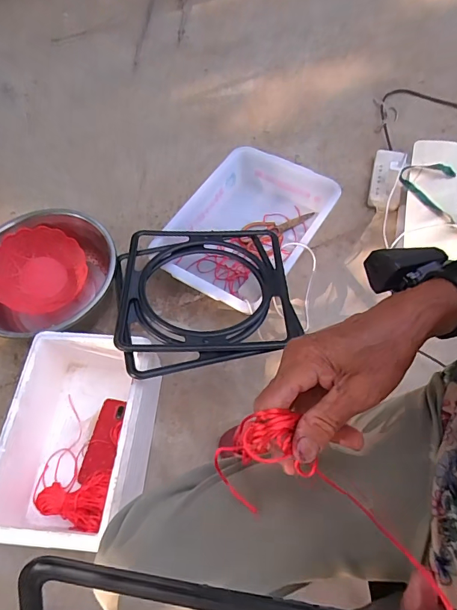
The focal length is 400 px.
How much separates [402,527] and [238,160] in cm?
89.9

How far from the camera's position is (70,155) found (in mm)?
1160

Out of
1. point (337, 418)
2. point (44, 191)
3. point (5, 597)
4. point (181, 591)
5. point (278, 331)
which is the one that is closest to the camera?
point (181, 591)

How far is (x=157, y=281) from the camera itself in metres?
0.978

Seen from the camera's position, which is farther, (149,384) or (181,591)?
(149,384)

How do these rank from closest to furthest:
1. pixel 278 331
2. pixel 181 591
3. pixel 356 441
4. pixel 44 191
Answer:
pixel 181 591
pixel 356 441
pixel 278 331
pixel 44 191

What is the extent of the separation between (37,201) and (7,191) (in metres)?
0.086

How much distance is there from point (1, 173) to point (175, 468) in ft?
3.184

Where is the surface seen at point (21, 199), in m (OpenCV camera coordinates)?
(-0.585, -0.299, 1.136)

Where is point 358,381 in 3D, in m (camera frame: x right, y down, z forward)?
(0.085, 0.050, 0.262)

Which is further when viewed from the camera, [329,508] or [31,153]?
[31,153]

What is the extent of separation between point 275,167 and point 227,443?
68.0 centimetres

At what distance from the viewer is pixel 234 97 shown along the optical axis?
130.8cm

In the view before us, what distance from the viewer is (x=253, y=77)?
1.327 m

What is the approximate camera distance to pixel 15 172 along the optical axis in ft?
3.776

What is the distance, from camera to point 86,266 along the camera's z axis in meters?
0.976

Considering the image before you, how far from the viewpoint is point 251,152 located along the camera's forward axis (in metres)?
1.033

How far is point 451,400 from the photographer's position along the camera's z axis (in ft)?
1.175

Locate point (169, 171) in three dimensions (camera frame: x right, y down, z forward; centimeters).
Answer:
(-16.7, -37.7, 113.1)

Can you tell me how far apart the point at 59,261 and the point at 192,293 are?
0.342 meters

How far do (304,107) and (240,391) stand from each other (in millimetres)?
918

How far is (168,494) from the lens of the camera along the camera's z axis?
368 millimetres

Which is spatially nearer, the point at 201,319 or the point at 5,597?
the point at 5,597
